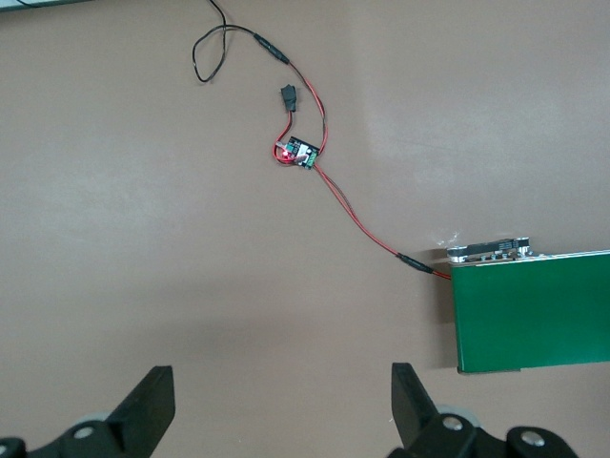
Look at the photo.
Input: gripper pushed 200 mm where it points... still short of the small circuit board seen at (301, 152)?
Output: yes
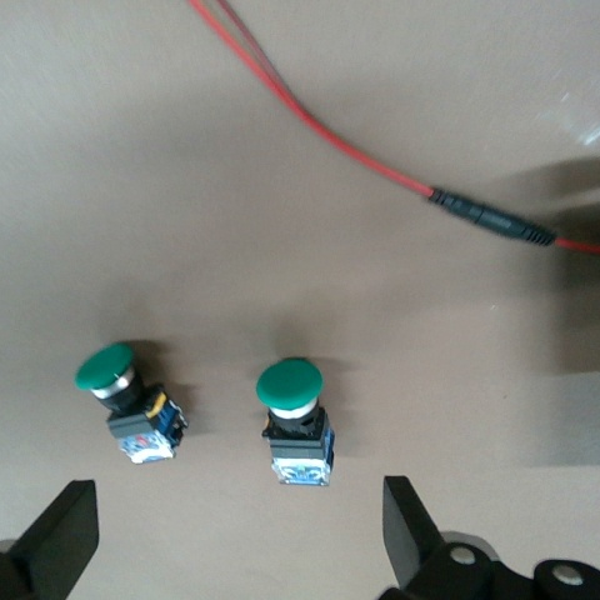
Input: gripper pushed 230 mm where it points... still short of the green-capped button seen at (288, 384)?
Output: no
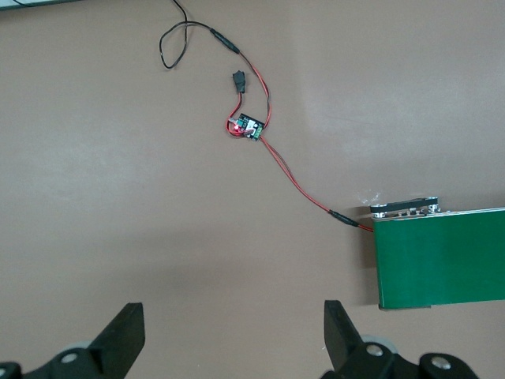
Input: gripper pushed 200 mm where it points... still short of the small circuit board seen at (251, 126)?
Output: yes
